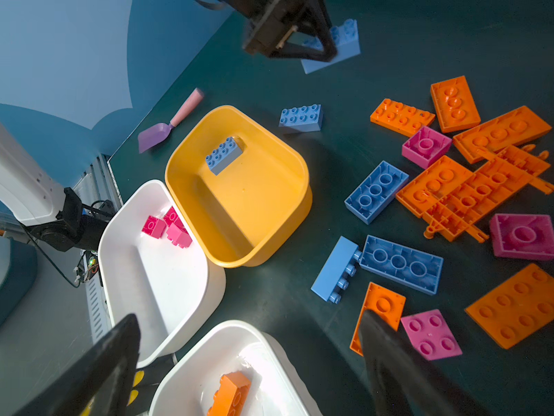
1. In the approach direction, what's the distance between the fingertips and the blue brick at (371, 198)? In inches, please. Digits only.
6.6
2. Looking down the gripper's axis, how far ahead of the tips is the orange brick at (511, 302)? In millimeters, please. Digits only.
68
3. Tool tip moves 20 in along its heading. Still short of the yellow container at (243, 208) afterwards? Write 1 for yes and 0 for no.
0
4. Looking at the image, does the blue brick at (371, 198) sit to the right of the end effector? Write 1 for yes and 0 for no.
1
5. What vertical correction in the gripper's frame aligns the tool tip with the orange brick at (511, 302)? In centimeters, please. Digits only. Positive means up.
-7.5
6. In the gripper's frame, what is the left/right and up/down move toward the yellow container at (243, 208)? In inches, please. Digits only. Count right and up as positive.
0.1, -3.9
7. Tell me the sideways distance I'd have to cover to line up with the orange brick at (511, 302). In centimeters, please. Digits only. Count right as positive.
22.1
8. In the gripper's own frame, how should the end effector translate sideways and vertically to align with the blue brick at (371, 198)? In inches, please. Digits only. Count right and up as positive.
5.7, -1.5
